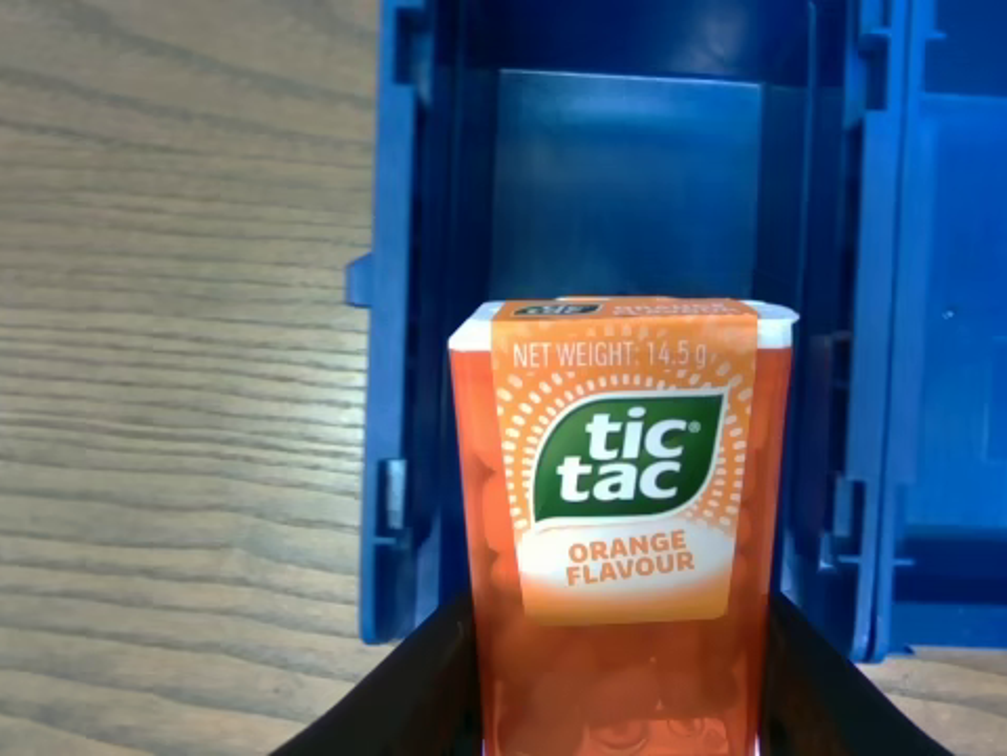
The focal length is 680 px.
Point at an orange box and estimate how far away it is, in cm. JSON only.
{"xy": [619, 391], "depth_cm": 7.5}
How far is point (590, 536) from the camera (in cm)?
7.8
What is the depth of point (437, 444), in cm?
15.0
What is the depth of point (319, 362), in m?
0.206
